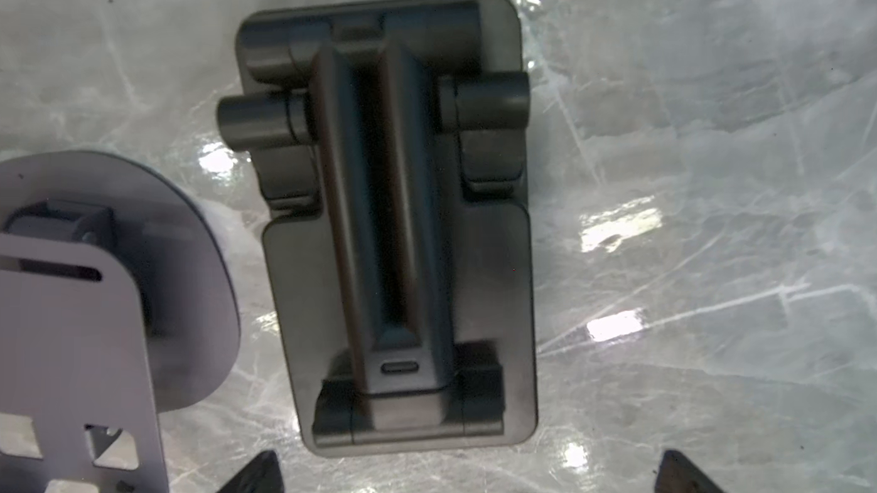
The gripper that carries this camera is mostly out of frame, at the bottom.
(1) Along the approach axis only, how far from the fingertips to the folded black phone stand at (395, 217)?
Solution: Approximately 3.0 centimetres.
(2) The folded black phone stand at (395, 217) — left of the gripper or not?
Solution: yes
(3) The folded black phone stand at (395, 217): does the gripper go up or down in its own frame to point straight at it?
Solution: Up.
